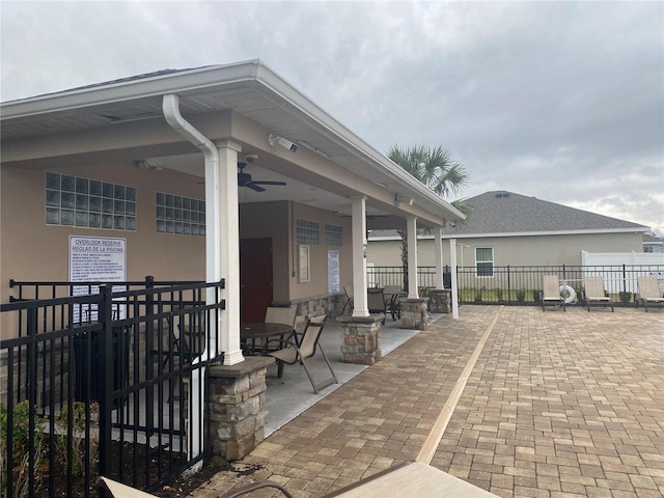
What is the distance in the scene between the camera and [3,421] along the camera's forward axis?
286 cm

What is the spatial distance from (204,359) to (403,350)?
490 centimetres

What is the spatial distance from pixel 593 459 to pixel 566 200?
3124 centimetres

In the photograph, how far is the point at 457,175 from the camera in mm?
13820

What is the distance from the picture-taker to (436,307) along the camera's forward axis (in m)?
13.0

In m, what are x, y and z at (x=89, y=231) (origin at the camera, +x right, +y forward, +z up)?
(-2.73, 4.90, 0.19)

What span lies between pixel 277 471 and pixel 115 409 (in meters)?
1.88

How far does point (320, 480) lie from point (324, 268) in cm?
773

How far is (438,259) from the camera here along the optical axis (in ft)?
40.9

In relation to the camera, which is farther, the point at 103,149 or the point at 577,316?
the point at 577,316

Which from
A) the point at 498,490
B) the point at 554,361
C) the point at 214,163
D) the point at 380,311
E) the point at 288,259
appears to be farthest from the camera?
the point at 380,311

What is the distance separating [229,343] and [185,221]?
3148mm

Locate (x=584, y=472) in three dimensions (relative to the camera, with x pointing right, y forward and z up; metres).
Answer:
(1.85, 3.19, -1.64)

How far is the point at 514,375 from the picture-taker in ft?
19.6

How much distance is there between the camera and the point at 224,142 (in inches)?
140

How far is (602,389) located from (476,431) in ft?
7.50

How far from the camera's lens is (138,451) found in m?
3.46

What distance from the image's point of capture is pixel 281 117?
370 cm

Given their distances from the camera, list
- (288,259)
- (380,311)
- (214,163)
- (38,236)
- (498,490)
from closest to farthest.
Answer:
(498,490), (214,163), (38,236), (288,259), (380,311)

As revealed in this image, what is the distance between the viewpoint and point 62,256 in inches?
183

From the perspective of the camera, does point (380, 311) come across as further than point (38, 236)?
Yes

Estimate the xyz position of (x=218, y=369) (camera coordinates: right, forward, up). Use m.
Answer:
(-0.87, 3.35, -0.93)

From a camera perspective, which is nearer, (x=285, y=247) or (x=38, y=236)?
(x=38, y=236)
